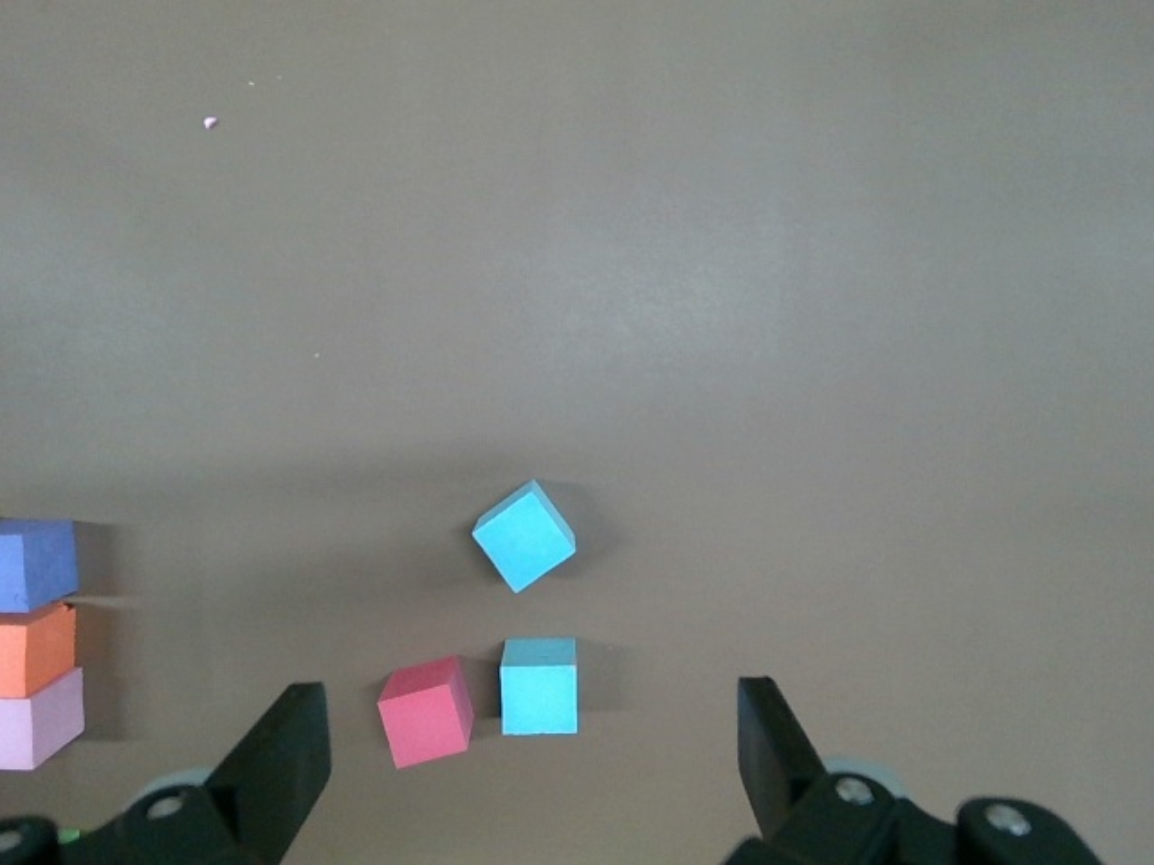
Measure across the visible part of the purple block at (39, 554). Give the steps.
True span: about 6.7 cm
Opposite edges: (39, 521), (39, 606)
Span in pixels = 606 - 521 = 85 px
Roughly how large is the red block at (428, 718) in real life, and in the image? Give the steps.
True span: about 7.6 cm
Opposite edges: (414, 667), (439, 758)
Span in pixels = sqrt((439 - 414)^2 + (758 - 667)^2) = 94 px
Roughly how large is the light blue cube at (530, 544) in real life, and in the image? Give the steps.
True span: about 6.6 cm
Opposite edges: (501, 503), (549, 570)
Span in pixels = sqrt((549 - 501)^2 + (570 - 503)^2) = 82 px
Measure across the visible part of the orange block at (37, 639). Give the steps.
True span: about 6.5 cm
Opposite edges: (37, 611), (37, 691)
Span in pixels = 691 - 611 = 80 px
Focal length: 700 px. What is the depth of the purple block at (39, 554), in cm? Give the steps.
Distance from the camera = focal length * true span / span in pixels = 700 * 6.7 / 85 = 55.2 cm
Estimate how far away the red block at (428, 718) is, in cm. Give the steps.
Distance from the camera = focal length * true span / span in pixels = 700 * 7.6 / 94 = 56.6 cm
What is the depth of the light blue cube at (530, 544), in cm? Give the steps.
Distance from the camera = focal length * true span / span in pixels = 700 * 6.6 / 82 = 56.3 cm
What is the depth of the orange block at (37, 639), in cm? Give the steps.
Distance from the camera = focal length * true span / span in pixels = 700 * 6.5 / 80 = 56.9 cm
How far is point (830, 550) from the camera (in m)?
0.619
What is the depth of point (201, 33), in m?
0.555
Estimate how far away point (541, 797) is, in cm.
63.3
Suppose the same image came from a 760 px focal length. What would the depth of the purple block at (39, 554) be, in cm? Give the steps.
Distance from the camera = focal length * true span / span in pixels = 760 * 6.7 / 85 = 59.9 cm
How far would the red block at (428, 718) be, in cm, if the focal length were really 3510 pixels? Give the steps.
Distance from the camera = focal length * true span / span in pixels = 3510 * 7.6 / 94 = 283.8 cm
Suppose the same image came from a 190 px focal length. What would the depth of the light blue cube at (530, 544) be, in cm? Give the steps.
Distance from the camera = focal length * true span / span in pixels = 190 * 6.6 / 82 = 15.3 cm
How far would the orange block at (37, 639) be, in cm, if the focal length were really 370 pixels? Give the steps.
Distance from the camera = focal length * true span / span in pixels = 370 * 6.5 / 80 = 30.1 cm
